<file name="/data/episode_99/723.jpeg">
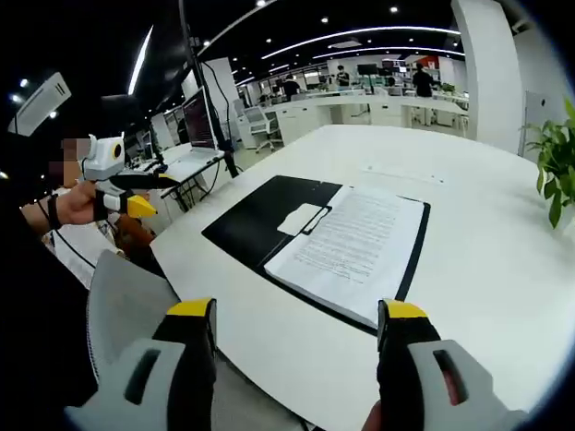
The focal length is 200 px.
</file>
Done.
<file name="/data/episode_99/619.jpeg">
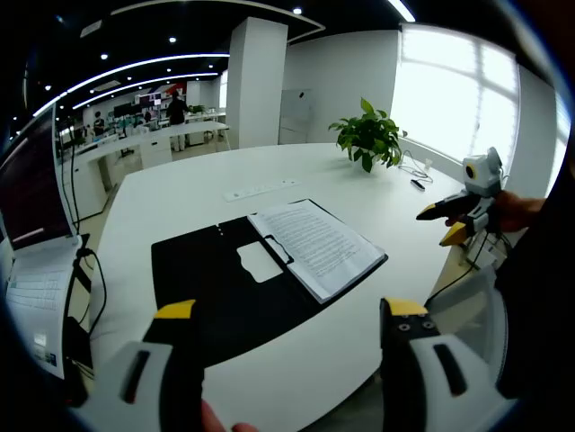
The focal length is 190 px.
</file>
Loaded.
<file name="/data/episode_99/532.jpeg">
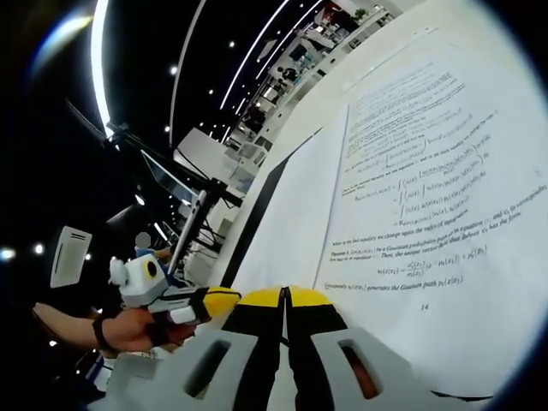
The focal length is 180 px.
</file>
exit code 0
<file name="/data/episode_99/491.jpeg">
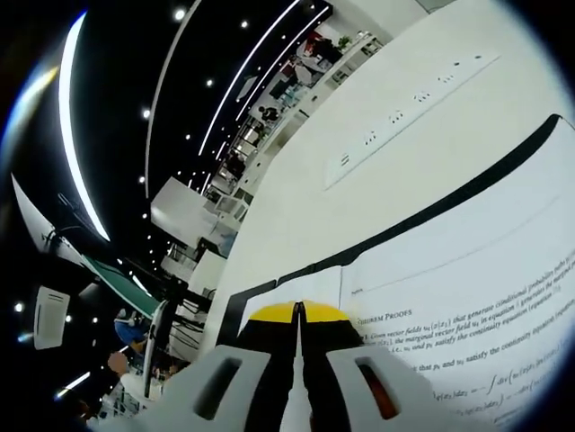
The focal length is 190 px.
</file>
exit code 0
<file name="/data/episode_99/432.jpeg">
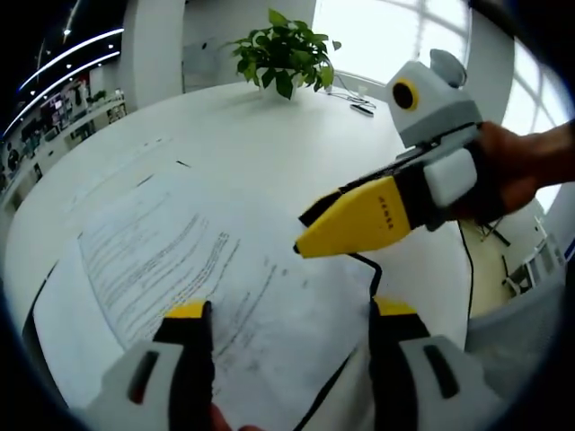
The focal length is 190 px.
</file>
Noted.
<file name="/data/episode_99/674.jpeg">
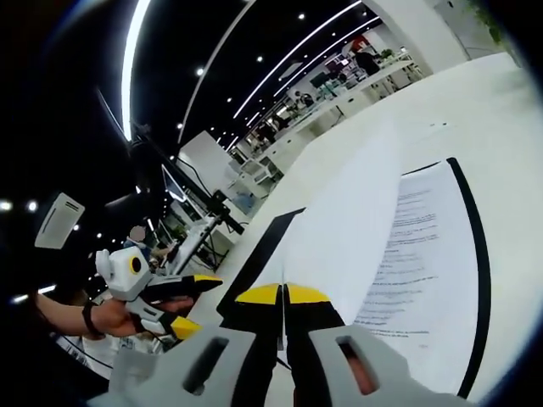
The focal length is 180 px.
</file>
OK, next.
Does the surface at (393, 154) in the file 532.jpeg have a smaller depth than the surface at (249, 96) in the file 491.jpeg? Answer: Yep.
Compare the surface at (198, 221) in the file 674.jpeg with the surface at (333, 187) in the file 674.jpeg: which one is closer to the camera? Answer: The surface at (333, 187) in the file 674.jpeg.
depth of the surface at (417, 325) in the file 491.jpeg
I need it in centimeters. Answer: Approximately 5.6 centimeters.
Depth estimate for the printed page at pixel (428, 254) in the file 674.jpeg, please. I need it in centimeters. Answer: Approximately 12.8 centimeters.
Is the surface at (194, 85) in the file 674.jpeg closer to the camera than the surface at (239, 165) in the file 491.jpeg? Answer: Yep.
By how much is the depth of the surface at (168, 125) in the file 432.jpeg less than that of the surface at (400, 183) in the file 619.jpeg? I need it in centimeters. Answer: 49.7 centimeters.
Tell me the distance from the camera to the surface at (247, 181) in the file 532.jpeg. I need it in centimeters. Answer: Approximately 413.7 centimeters.
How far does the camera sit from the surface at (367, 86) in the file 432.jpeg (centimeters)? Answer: Approximately 159.6 centimeters.
